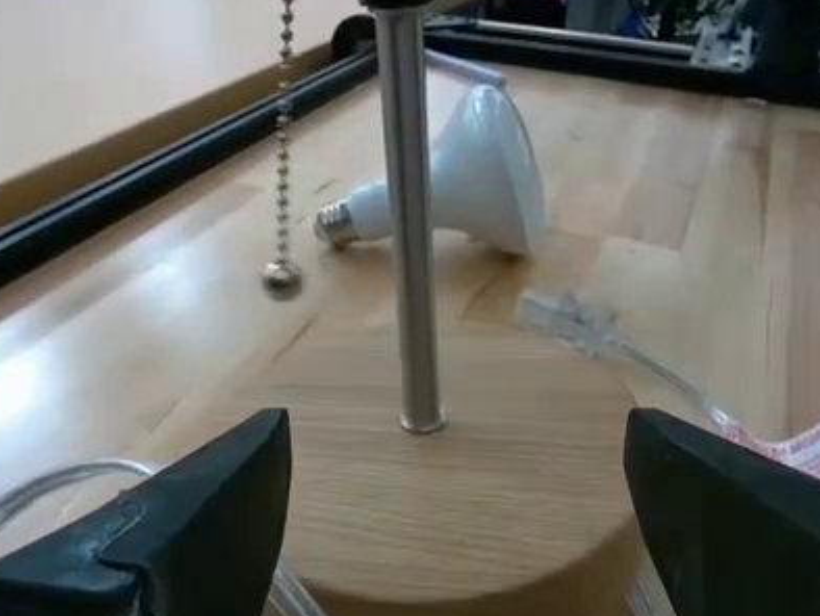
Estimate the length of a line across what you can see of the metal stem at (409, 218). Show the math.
Actual span ≈ 12.3 cm
Opposite edges: (398, 11), (421, 431)
Span in pixels = √((421 - 398)² + (431 - 11)²) = 421 px
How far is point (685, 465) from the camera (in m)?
0.088
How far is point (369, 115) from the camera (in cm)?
57.8
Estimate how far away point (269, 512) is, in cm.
9.8
